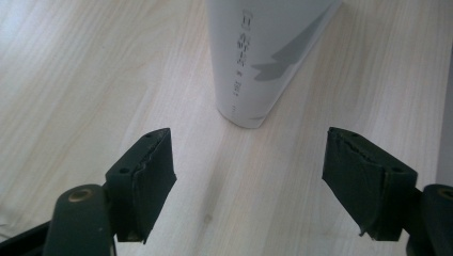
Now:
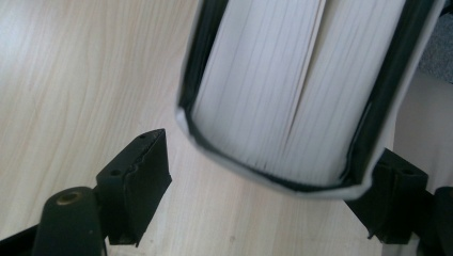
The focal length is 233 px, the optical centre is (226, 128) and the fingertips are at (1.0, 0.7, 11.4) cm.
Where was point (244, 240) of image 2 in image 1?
[225, 223]
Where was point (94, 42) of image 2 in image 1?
out of view
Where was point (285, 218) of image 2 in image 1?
[289, 197]
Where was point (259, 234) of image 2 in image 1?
[248, 215]
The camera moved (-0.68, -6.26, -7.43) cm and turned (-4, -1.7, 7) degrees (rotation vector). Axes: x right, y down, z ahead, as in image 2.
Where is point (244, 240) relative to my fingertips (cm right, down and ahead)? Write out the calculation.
Same point in image 1: (225, 223)
Lens distortion: small
Without the rotation = (225, 223) rotated by (4, 1.7, -7) degrees = (242, 204)
Disparity in y = 204 − 240 = -36 px
Pixels from centre = 204 − 128 = 76 px
Depth = (focal length × move down − pixels from centre × move ahead) / disparity = (233 × (-6.26) − 76 × (-7.43)) / (-36) = (-1458.58 − (-564.68)) / (-36) = -893.9 / (-36) = 24.8 cm
Right of the camera = (x − centre x) × depth / focal length = (244 − 226) × 24.8 / 233 = 1.9 cm
Down from the camera = (y − centre y) × depth / focal length = (240 − 128) × 24.8 / 233 = 11.9 cm
From the fingertips = (right, down, depth) − fingertips = (1.9, 11.9, 24.8) − (1.0, 0.7, 11.4) = (0.9, 11.2, 13.4) cm
Between the fingers? no
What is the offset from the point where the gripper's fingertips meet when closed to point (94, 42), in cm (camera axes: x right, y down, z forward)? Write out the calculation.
Same point in image 1: out of view, so can't triangulate
Depth by eye ≈ 28.4 cm
Right of the camera ≈ -16.3 cm
Down from the camera ≈ -10.6 cm
From the fingertips = (right, down, depth) − fingertips = (-16.3, -10.6, 28.4) − (1.0, 0.7, 11.4) = (-17.3, -11.3, 17.0) cm
Between the fingers? no
